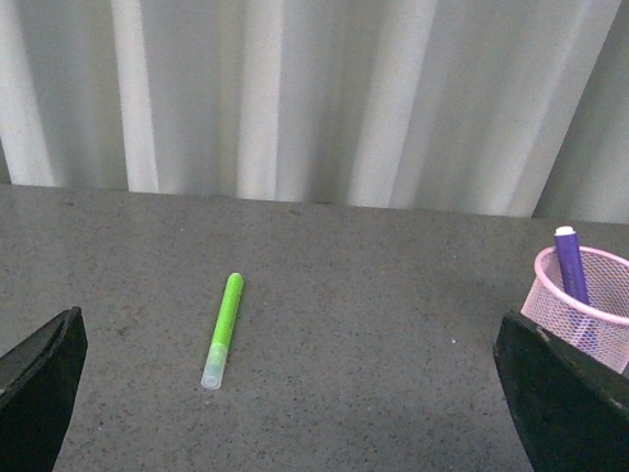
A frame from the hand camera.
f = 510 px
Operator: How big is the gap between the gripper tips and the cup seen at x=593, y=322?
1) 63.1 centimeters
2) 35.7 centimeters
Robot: 2) 35.7 centimeters
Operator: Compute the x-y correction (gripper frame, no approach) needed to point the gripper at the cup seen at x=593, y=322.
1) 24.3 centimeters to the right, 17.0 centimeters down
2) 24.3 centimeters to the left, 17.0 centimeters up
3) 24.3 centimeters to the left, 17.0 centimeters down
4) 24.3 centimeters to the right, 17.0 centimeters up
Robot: 1) 24.3 centimeters to the right, 17.0 centimeters down
